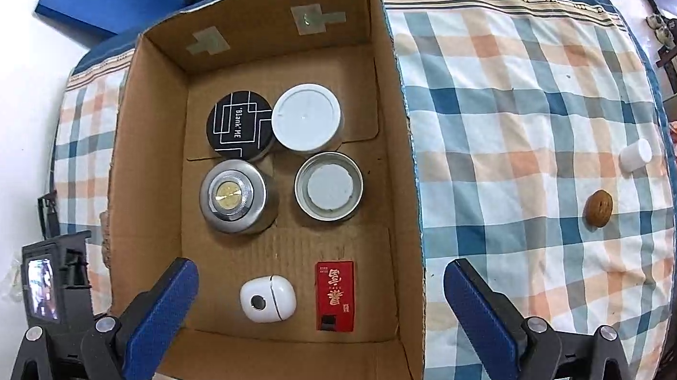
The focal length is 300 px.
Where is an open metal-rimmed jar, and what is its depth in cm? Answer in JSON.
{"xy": [330, 187], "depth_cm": 27.9}
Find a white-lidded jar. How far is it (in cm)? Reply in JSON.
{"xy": [306, 124], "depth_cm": 27.6}
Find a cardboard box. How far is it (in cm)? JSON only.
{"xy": [149, 147], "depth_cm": 28.5}
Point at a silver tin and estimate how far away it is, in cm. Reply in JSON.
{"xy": [232, 196], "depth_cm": 26.2}
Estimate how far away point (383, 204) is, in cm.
28.7
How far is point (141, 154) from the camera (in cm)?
27.2
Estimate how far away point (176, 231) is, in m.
0.317
